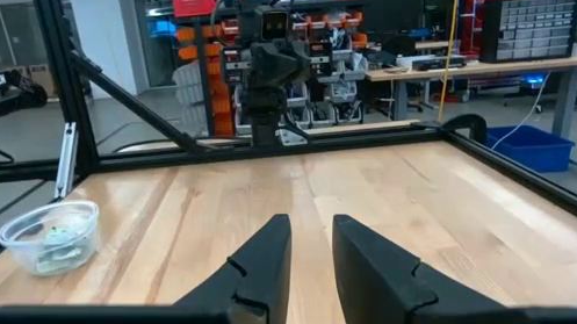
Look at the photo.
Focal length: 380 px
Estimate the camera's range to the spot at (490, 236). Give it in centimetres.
Roughly 43.2 centimetres.
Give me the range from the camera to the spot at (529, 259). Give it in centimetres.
Its depth is about 38.9 centimetres.
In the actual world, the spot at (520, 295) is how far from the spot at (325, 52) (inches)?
Around 82.5 inches, point to point.
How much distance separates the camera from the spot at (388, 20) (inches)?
It's 161.8 inches away.
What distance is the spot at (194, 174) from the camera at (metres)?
0.695 metres, roughly.
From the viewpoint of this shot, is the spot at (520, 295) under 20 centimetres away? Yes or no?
No.
